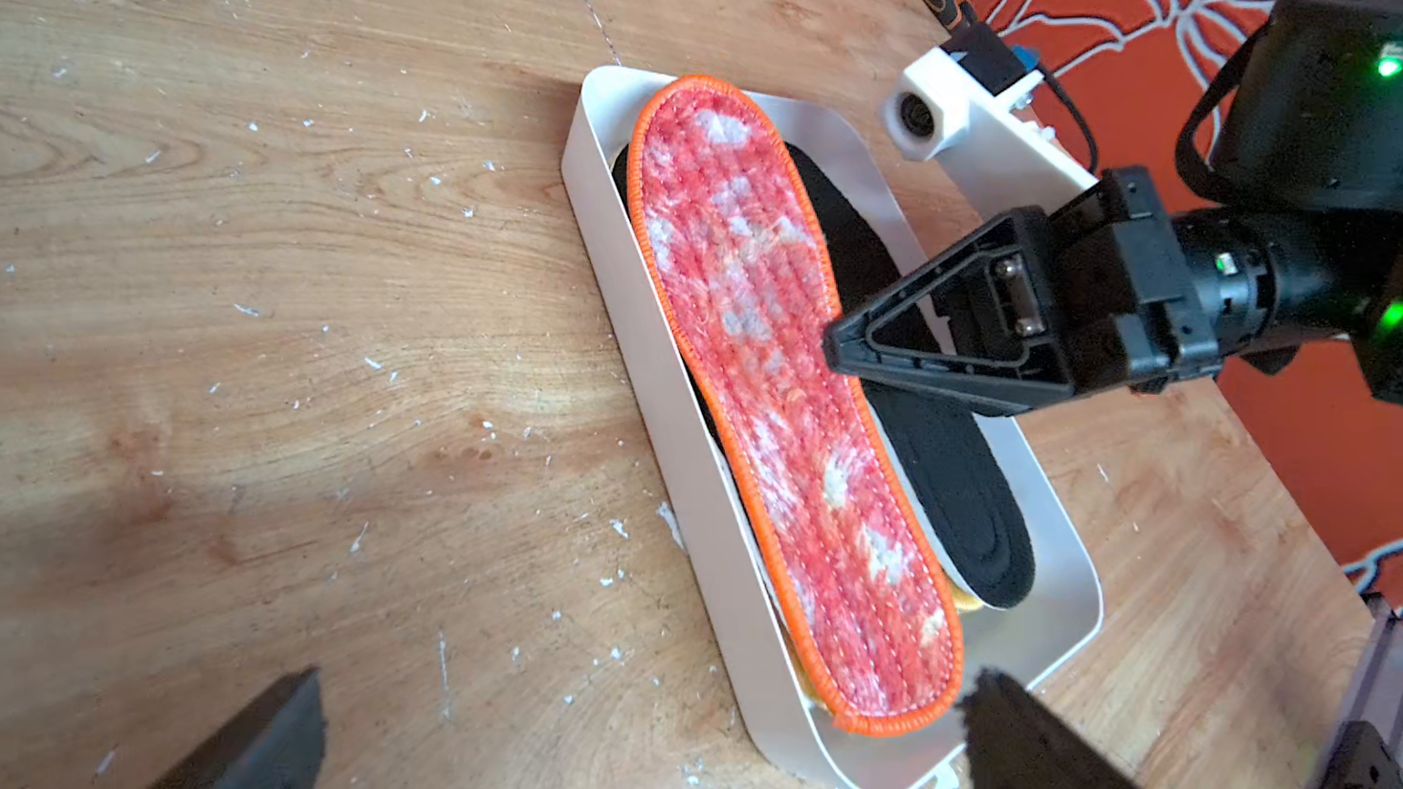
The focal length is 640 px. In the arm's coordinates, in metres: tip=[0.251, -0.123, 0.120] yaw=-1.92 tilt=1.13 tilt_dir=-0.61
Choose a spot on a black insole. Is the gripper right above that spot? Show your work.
Black insole: pixel (953, 473)
Spot straight below the gripper: (447, 747)
Gap right in the image ≈ 0.208 m
Gap up in the image ≈ 0.106 m
Image right, in the arm's axes = (cos(yaw), sin(yaw)) = (cos(-1.92), sin(-1.92)) = (-0.342, -0.940)
Image up, in the arm's axes = (-sin(yaw), cos(yaw)) = (0.940, -0.342)
Move = gap right × image right + gap up × image up = 0.208 × (-0.342, -0.940) + 0.106 × (0.940, -0.342) = (0.029, -0.232) m
Goal = tip + move = (0.251, -0.123) + (0.029, -0.232) = (0.280, -0.355) m
Distance to move = √(0.029² + (-0.232)²) = 0.234 m
Lined up (within 0.02 m)? 0.234 ≥ 0.02, so no
